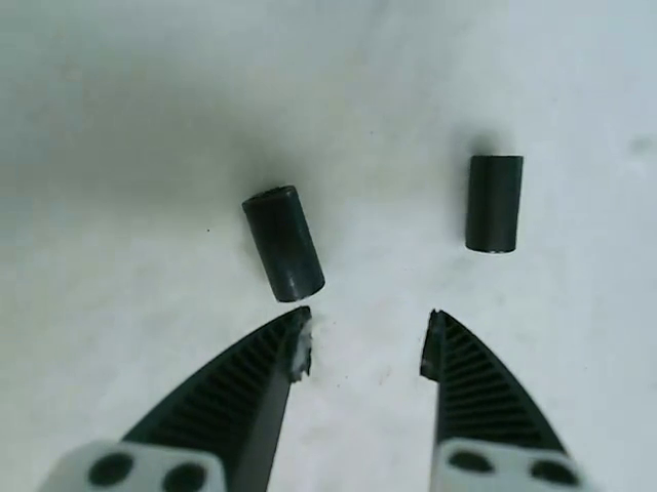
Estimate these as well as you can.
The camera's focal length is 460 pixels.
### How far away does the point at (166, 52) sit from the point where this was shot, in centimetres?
14.1 cm

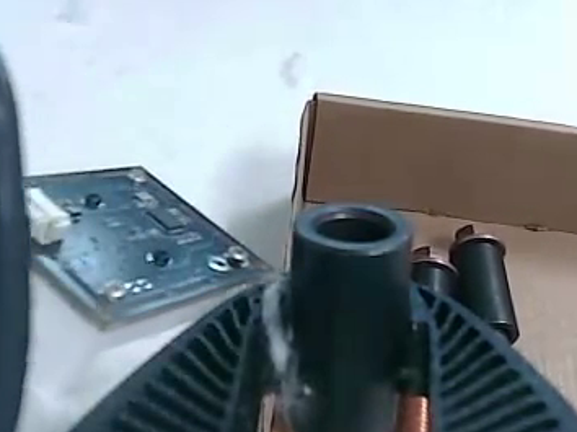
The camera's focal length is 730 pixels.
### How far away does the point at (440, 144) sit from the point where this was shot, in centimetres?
27.1 cm

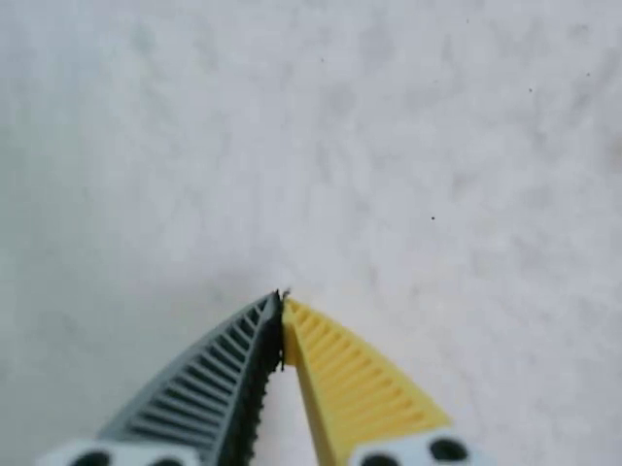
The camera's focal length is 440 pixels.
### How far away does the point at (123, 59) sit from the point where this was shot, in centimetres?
17.7 cm

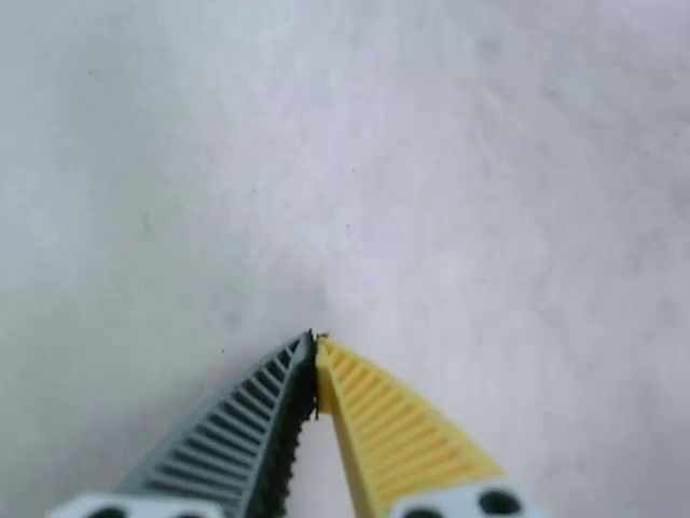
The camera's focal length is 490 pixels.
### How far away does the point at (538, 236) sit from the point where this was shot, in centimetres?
15.6 cm

